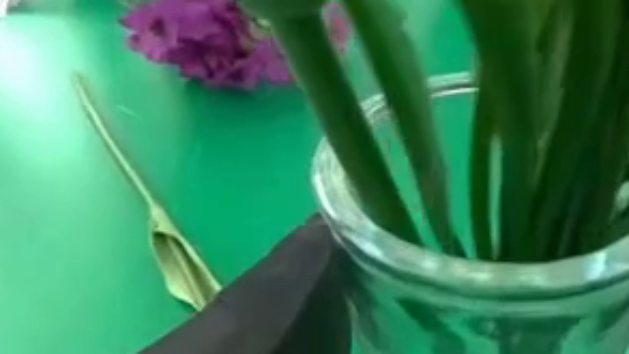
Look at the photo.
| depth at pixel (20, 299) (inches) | 12.9 |
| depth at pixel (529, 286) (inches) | 2.9 |
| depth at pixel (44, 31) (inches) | 22.0 |
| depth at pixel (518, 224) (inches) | 3.2 |
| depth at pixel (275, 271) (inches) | 3.3 |
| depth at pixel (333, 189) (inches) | 3.4 |
